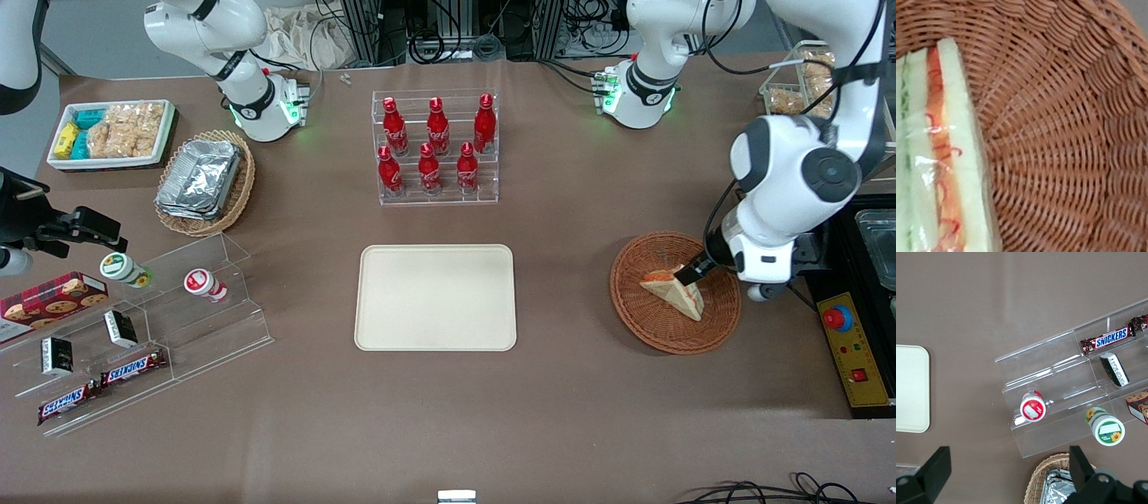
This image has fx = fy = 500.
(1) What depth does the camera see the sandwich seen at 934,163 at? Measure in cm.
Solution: about 25.5 cm
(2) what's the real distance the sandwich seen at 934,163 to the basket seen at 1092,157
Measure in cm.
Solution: about 12.6 cm
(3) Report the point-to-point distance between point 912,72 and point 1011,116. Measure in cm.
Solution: about 7.3 cm
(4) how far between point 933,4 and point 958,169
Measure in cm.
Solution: about 12.6 cm
